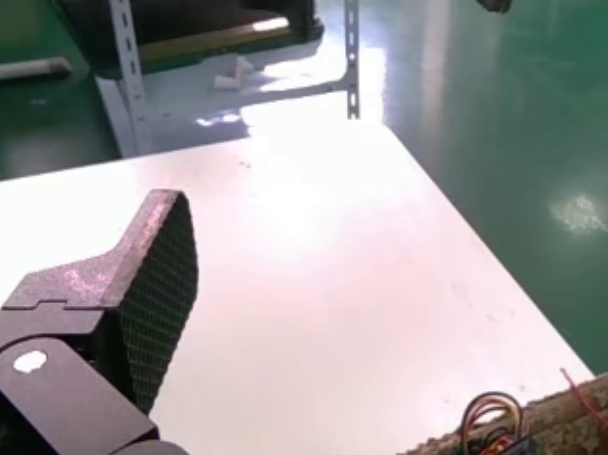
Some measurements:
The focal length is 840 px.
Please tell me the depth of the white flat tabletop near (244,253) as seen from the camera. No need to be exact. -> The depth at the white flat tabletop near (244,253) is 93 cm.
Taking 61 cm as the threshold, is the surface at (398,303) beyond it from the camera? -> Yes
From the camera, how far is the surface at (116,213)? No need to be exact. -> In camera coordinates, the surface at (116,213) has a depth of 101 cm.
